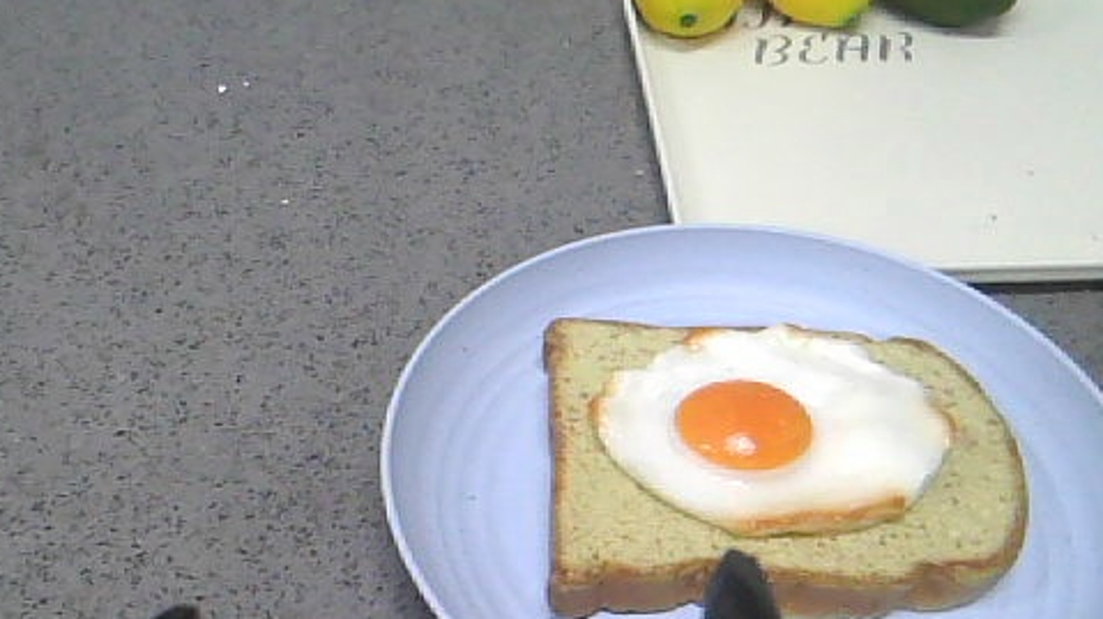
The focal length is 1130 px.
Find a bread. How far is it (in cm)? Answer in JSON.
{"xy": [627, 551], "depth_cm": 32.7}
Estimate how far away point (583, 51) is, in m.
0.577
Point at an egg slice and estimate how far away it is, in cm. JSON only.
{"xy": [774, 429], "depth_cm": 34.2}
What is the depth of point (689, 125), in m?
0.522
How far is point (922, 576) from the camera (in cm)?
32.4
